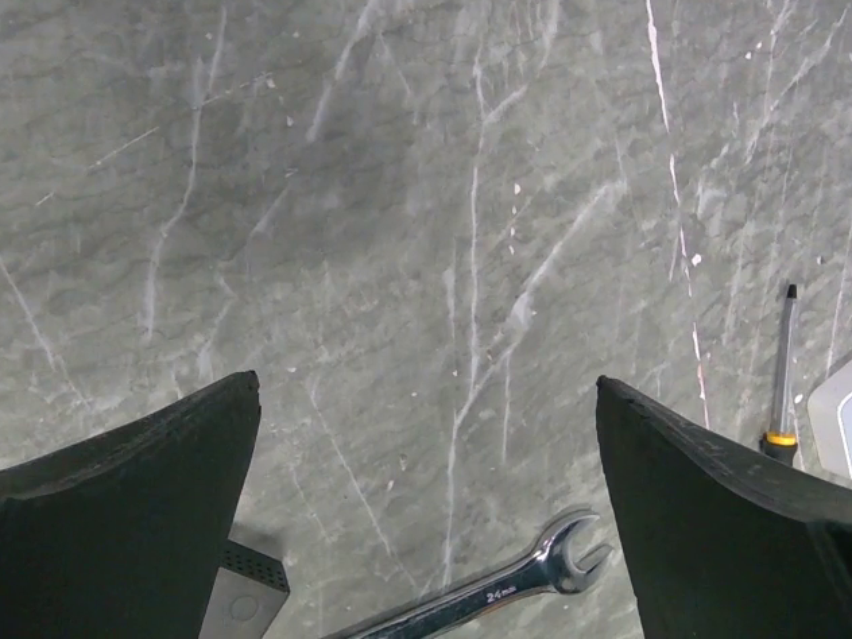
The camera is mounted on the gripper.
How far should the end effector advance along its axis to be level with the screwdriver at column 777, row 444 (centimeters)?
approximately 9.6 centimeters
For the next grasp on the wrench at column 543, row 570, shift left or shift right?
right
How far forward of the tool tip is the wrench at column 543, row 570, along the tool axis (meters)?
approximately 0.015 meters
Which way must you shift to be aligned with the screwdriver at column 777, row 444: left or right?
right
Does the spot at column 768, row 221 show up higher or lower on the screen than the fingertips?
higher
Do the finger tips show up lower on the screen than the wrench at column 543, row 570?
no
